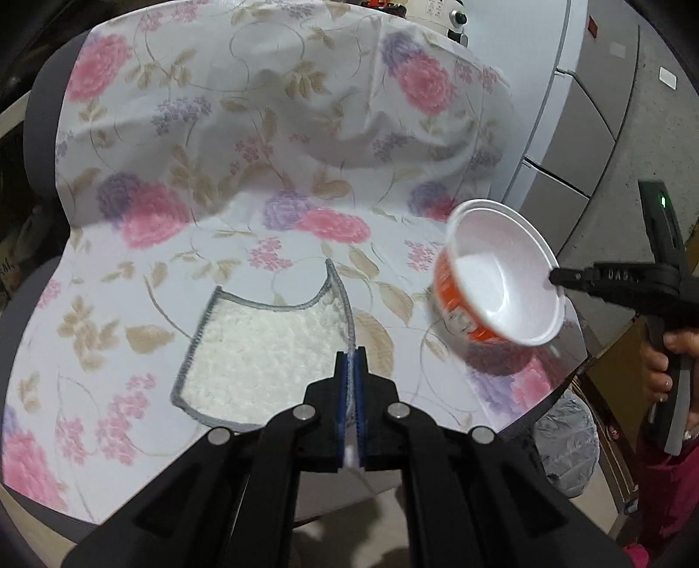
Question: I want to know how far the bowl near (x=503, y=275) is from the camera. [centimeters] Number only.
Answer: 24.8

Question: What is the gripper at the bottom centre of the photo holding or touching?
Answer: The edge of a white cloth

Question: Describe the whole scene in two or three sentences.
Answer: A table draped in a floral cover holds a white cloth with grey edging and a tilted white and orange tub. A black gripper reaches in from the bottom, while a person's hand at the right holds another black device whose end is at the tub's rim. Grey and white panels and a grey wall are visible behind the table on the right.

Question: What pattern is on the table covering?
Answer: It has a floral pattern of pink and purple flowers with beige leaves on a white background.

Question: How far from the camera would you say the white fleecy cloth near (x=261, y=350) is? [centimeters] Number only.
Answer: 18.5

